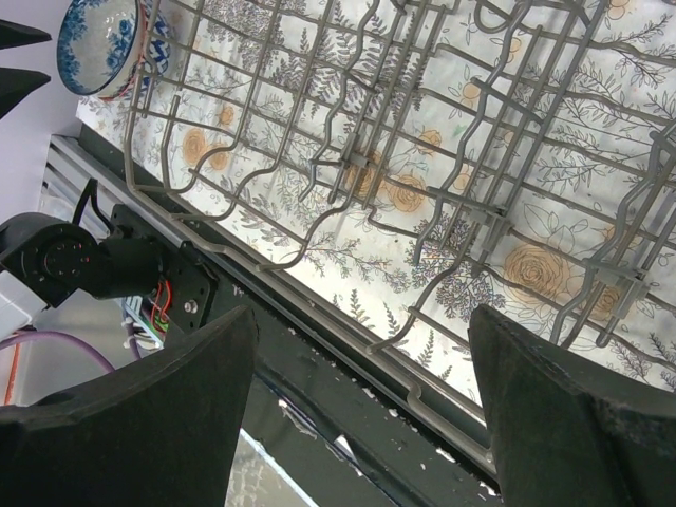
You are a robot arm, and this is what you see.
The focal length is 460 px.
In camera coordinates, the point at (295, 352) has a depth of 40 cm.
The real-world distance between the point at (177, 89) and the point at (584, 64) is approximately 40 cm.
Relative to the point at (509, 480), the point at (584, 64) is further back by 15 cm.
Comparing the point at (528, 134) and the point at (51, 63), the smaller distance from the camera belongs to the point at (528, 134).
